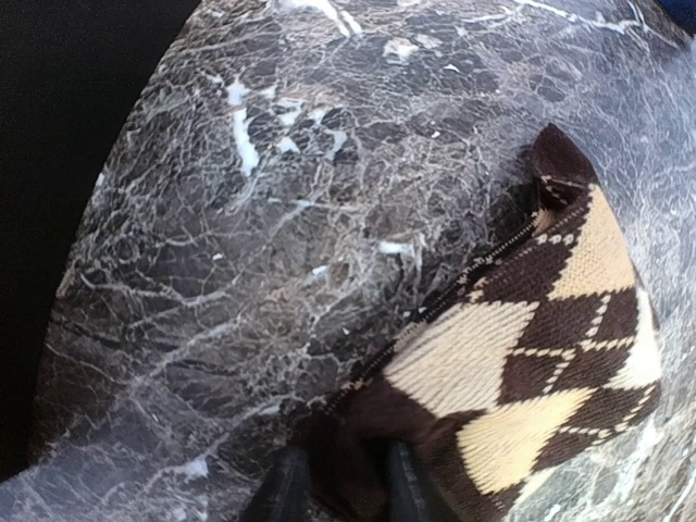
Question: Please verify whether the lens is less than 3 inches from point (389, 166). Answer yes or no.
Answer: no

Question: Please verify whether the lens is less than 10 inches from point (255, 90). Answer yes or no.
Answer: yes

Question: Please verify whether the lens is less than 8 inches from point (37, 287). Answer yes or no.
Answer: yes

Question: Please verify whether the lens is less than 4 inches from point (507, 44). Answer yes or no.
Answer: no

Question: Please verify whether the lens is less than 2 inches from point (611, 67). Answer yes or no.
Answer: no

Question: Please verify whether the lens is less than 7 inches from point (61, 87). Answer yes or no.
Answer: yes

